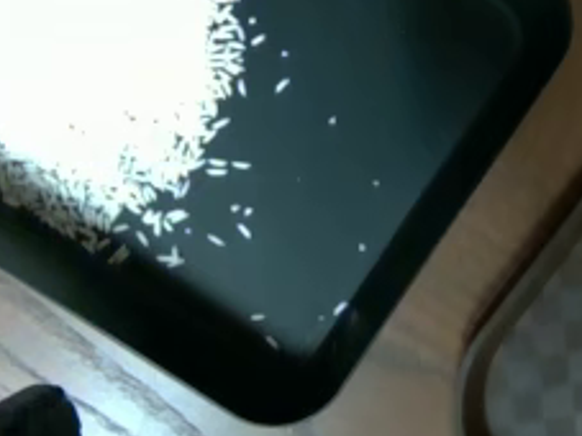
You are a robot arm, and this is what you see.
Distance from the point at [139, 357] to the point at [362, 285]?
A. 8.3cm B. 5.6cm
A
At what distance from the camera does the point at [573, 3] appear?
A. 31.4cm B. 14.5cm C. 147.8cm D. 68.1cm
A
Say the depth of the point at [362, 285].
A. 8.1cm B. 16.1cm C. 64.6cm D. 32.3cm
D
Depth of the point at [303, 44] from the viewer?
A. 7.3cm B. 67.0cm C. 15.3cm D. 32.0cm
D
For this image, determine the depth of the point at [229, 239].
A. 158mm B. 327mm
B
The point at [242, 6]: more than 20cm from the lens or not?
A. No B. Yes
B
